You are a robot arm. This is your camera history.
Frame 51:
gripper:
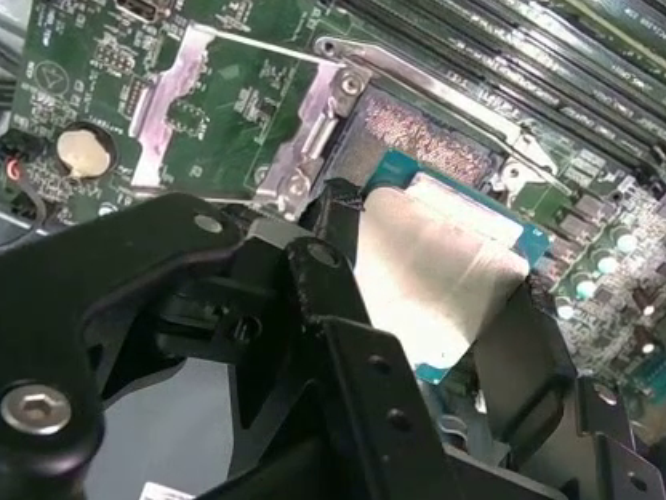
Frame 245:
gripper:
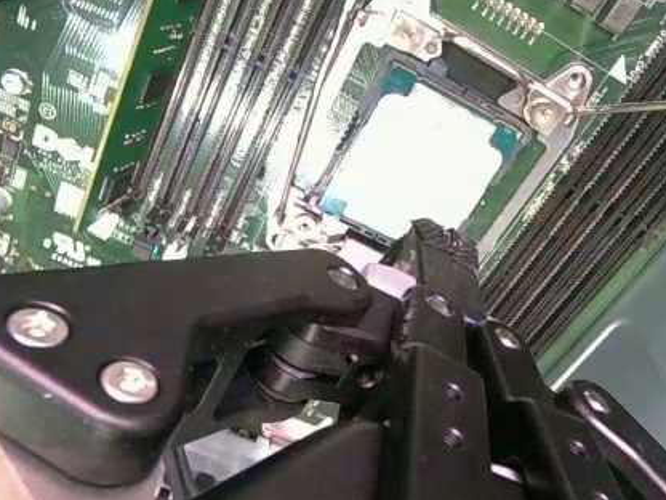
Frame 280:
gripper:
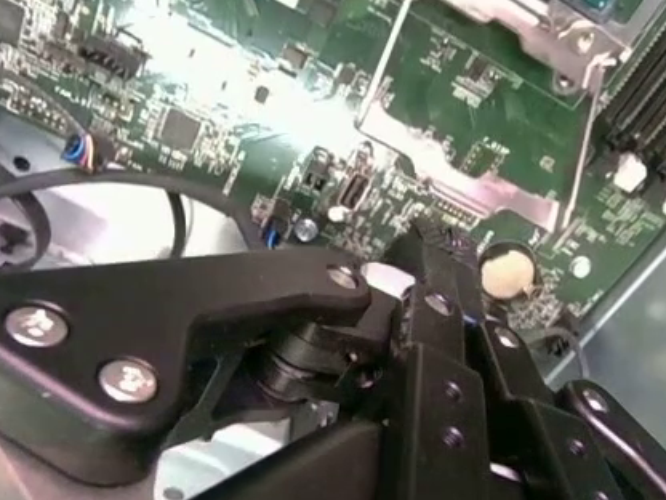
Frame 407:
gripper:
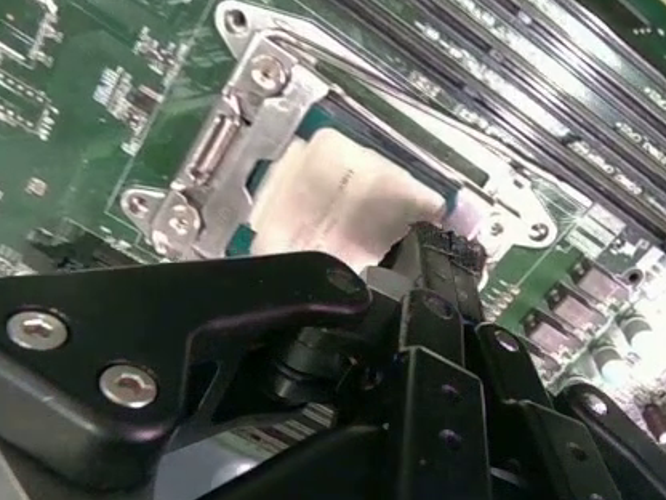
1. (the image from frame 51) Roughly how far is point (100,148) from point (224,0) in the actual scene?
2.9 in
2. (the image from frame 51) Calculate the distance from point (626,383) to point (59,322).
11.4 in
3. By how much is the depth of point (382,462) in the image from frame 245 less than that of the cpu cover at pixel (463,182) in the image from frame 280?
5.4 in
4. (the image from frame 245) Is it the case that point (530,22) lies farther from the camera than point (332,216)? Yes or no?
no
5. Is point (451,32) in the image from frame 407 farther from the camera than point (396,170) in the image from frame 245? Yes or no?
no
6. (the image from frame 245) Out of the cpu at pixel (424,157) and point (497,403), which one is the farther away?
the cpu at pixel (424,157)
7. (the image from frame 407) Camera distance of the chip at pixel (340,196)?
6.5 in
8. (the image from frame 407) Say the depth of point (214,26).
6.2 in
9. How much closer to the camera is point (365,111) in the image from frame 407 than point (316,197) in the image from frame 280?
2.6 in
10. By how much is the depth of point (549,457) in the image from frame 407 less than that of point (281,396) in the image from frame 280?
0.9 in
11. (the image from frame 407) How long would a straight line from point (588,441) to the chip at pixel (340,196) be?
3.6 in
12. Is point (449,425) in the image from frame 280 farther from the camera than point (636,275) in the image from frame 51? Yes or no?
no
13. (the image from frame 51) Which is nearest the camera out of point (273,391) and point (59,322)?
point (59,322)
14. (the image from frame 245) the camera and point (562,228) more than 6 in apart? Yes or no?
yes
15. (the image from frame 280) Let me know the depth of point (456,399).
3.5 in
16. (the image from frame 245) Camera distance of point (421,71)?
7.4 in
